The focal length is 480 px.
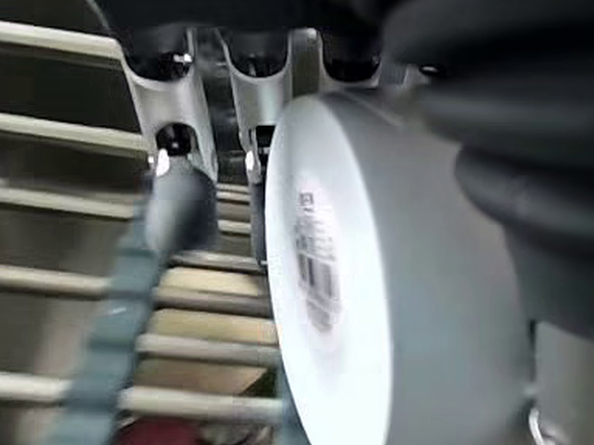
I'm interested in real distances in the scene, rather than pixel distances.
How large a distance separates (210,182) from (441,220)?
7.1 cm

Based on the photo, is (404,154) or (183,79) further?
(183,79)

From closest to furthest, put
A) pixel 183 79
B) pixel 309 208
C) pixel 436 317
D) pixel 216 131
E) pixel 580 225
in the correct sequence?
pixel 580 225 < pixel 436 317 < pixel 309 208 < pixel 183 79 < pixel 216 131

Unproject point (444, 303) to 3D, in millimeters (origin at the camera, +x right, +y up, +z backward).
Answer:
(23, -12, -73)

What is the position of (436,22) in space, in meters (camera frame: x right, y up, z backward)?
(0.016, 0.022, -0.056)

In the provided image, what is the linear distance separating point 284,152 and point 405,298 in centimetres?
5.4

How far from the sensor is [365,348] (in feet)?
0.262

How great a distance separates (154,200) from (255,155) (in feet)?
0.122

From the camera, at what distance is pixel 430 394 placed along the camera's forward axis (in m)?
0.073

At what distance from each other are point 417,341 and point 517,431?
2.7 cm

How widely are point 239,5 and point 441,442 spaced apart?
80 mm

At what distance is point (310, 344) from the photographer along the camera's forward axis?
0.105 m

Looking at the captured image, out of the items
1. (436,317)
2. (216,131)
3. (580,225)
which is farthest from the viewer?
(216,131)

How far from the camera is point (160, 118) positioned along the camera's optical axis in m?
0.130

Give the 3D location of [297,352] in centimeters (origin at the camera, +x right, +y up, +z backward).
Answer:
(0.0, -3.1, -11.2)

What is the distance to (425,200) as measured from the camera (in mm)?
77

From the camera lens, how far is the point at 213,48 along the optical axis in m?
0.155

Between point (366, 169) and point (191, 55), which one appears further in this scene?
point (191, 55)

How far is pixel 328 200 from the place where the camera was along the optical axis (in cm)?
9.1

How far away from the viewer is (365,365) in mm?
80

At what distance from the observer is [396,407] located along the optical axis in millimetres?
73

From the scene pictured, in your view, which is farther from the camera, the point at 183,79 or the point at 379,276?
the point at 183,79
